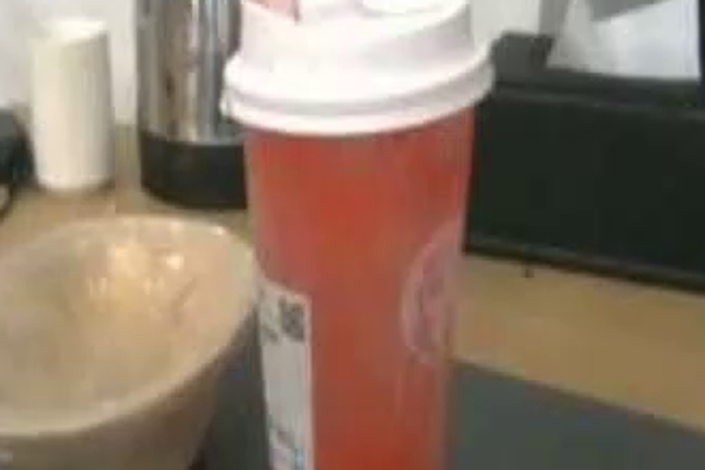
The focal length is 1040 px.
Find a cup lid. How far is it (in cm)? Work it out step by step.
Location: (392, 58)
Edges: (227, 74), (477, 41)
Apparent span = √((477 - 227)² + (74 - 41)²) = 252 px
Actual span ≈ 8.0 cm
Distance = focal length · actual span / apparent span = 1040 · 8.0 / 252 = 33.0 cm
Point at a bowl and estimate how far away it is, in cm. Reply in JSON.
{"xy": [80, 353], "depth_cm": 56.7}
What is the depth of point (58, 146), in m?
0.85
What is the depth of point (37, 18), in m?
1.08
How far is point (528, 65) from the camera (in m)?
0.72
